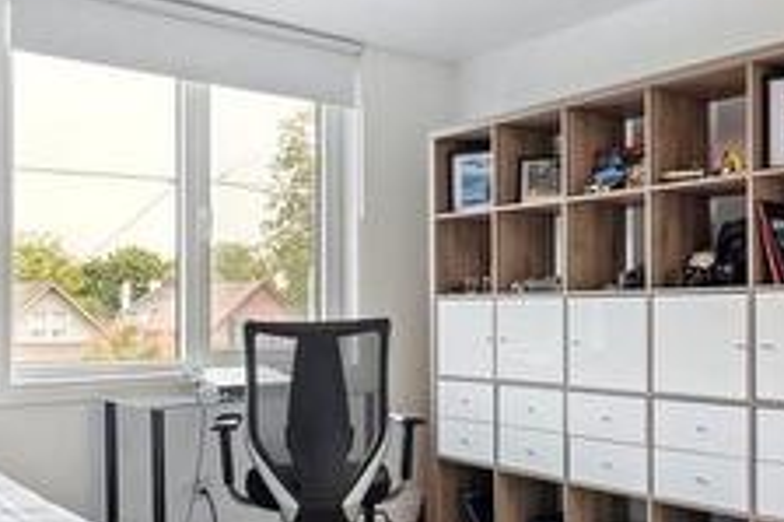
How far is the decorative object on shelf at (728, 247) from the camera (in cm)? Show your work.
Endpoints: (730, 220), (730, 285)
Physical size ≈ 22.3 cm
Apparent size = 285 - 220 = 65 px
Focal length ≈ 880 px
Depth = focal length * physical size / apparent size = 880 * 22.3 / 65 = 301.9 cm
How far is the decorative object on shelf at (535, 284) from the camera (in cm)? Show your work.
Endpoints: (508, 287), (562, 282)
Physical size ≈ 22.3 cm
Apparent size = sqrt((562 - 508)^2 + (287 - 282)^2) = 54 px
Depth = focal length * physical size / apparent size = 880 * 22.3 / 54 = 363.4 cm
